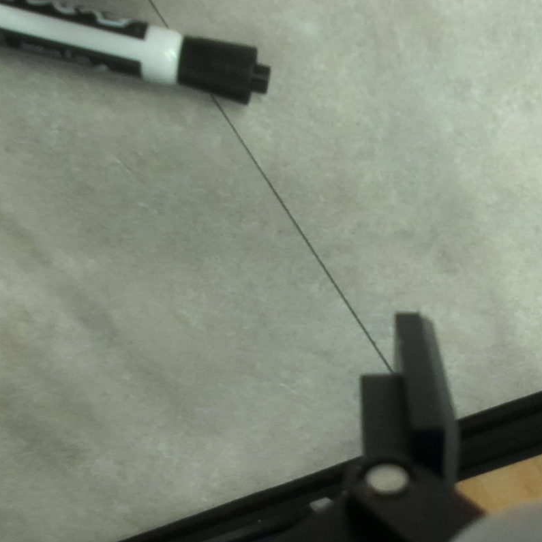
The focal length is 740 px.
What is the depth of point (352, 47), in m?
0.232
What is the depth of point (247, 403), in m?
0.317
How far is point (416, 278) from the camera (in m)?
0.284
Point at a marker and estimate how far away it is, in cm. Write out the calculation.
Pixel: (64, 35)
Endpoints: (51, 56), (64, 4)
Apparent span = sqrt((64 - 51)**2 + (56 - 4)**2) = 54 px
True span ~ 1.5 cm
Distance = focal length * true span / apparent span = 740 * 1.5 / 54 = 20.6 cm
